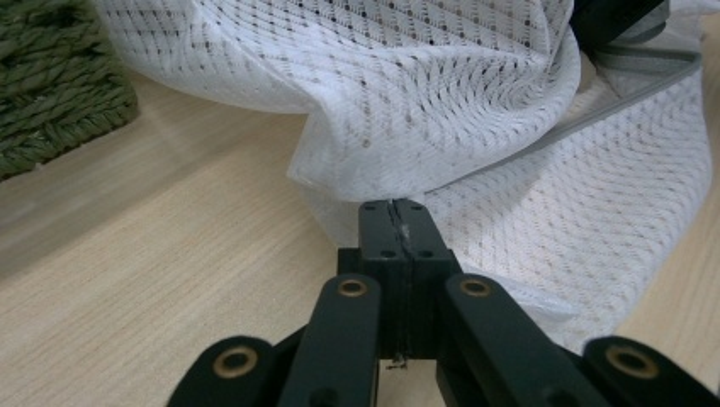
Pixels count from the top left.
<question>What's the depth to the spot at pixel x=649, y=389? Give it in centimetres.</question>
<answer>5.0 cm.</answer>
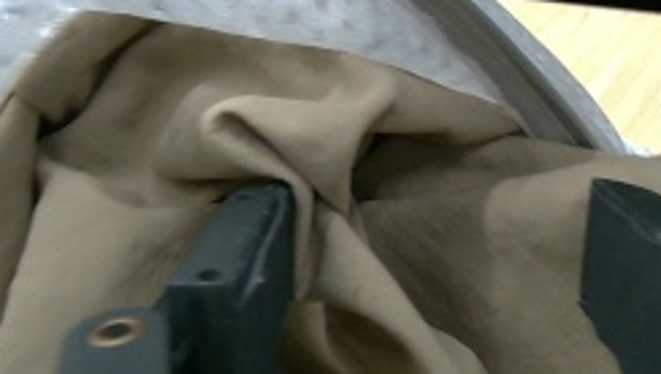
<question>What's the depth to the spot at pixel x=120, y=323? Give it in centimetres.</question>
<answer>7.2 cm.</answer>
